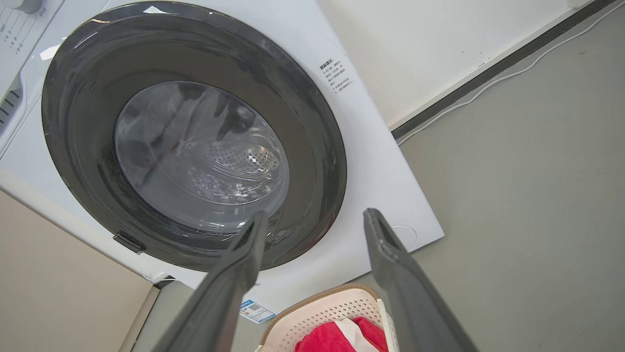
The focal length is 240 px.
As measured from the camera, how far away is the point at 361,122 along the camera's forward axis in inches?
14.94

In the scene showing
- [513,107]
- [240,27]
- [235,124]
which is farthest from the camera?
[513,107]

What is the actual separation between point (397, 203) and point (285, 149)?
0.841 ft

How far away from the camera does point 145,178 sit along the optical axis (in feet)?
1.437

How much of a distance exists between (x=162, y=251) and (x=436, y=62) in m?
0.946

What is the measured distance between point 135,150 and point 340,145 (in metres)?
0.350

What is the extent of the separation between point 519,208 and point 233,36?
0.612 metres

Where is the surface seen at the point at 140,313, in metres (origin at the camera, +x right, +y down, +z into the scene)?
(-0.831, 0.667, 1.123)

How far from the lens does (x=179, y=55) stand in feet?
0.962

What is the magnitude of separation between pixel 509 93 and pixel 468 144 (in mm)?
216

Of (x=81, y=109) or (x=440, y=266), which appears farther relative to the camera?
(x=440, y=266)

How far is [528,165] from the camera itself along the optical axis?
527 mm

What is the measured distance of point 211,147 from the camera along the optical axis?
0.423 metres

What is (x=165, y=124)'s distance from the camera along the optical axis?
0.385 metres

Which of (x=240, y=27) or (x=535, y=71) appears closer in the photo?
(x=240, y=27)

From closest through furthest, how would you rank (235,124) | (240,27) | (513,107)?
1. (240,27)
2. (235,124)
3. (513,107)

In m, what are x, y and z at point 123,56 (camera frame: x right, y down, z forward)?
(-0.239, -0.152, 0.292)

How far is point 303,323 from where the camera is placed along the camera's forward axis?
523 mm

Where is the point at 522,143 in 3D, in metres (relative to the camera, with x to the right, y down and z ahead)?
(0.519, -0.080, 0.569)

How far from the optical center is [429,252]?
550 millimetres

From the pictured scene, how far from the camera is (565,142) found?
1.651 ft

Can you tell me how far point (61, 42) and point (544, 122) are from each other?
0.959 meters
